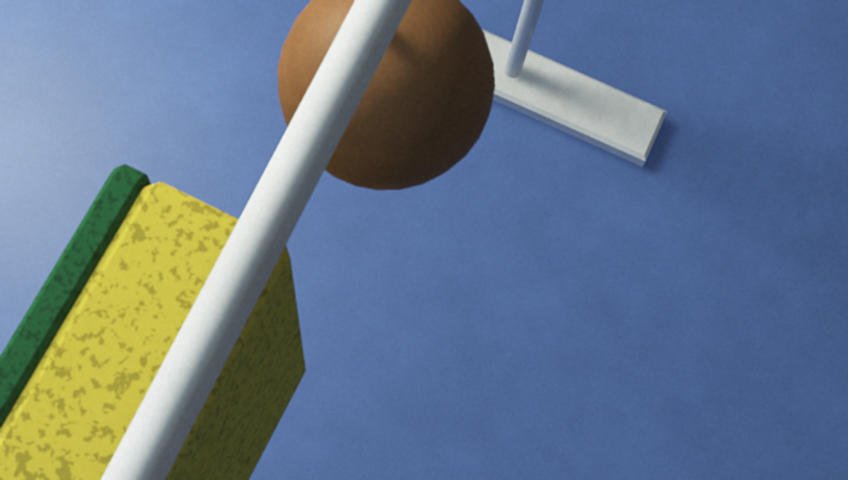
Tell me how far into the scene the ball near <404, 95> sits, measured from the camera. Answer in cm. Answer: 23.0
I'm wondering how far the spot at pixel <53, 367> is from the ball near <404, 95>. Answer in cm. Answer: 7.7
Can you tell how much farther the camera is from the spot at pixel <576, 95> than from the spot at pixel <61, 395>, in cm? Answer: 43.8
